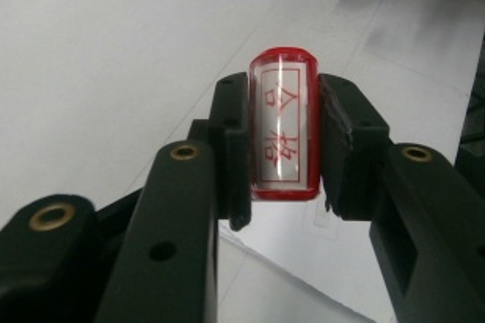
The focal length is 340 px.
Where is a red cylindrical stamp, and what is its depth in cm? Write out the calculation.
Location: (283, 68)
Edges: (282, 47), (285, 199)
Size in pixels = sqrt((285 - 282)^2 + (199 - 47)^2) = 152 px
Actual size: about 4.6 cm
Distance from the camera = focal length * actual size / size in pixels = 340 * 4.6 / 152 = 10.3 cm
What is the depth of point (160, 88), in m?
0.28
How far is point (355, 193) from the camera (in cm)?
8.9
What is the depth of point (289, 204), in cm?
23.0
